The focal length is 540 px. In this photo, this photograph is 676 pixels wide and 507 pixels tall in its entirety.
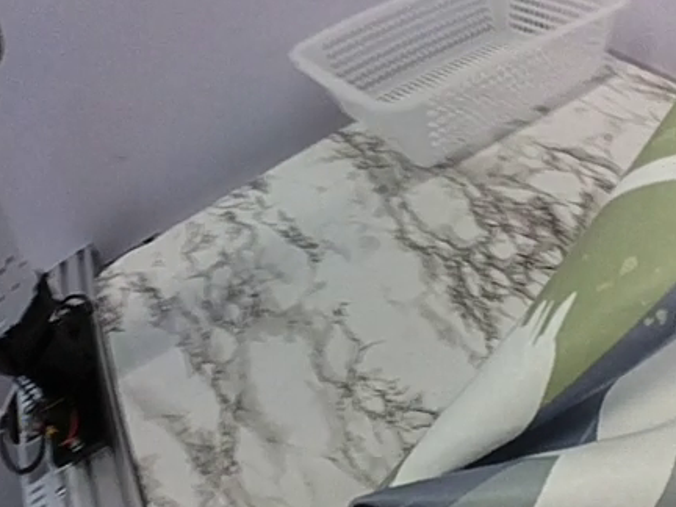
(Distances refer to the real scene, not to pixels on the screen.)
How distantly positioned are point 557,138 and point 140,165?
1.607 feet

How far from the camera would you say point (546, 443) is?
8.5 cm

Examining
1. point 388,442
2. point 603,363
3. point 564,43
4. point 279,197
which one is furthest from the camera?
point 279,197

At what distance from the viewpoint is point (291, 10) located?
2.028ft

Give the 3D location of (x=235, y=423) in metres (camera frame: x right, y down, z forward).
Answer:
(-0.082, 0.134, 0.410)

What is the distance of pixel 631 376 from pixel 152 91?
61.8 cm

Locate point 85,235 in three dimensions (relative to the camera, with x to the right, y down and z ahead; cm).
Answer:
(-32.9, -2.5, 65.1)

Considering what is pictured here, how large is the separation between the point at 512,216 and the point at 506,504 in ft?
1.408

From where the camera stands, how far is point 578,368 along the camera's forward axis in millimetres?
79

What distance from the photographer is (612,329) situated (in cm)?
7.7

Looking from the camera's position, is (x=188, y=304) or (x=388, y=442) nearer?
(x=388, y=442)

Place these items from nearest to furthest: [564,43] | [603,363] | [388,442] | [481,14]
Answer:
[603,363] < [388,442] < [564,43] < [481,14]

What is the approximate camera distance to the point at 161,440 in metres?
0.419

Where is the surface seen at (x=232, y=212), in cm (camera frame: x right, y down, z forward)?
(-12.1, -4.8, 61.0)

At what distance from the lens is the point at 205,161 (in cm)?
67.8

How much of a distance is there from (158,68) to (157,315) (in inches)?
11.23

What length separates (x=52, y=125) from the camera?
558 mm

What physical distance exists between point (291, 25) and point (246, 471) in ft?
1.683

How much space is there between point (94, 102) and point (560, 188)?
514 millimetres

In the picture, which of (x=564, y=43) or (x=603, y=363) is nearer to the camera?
(x=603, y=363)

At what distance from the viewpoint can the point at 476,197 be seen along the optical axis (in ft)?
1.655

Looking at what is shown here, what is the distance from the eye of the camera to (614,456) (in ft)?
0.240
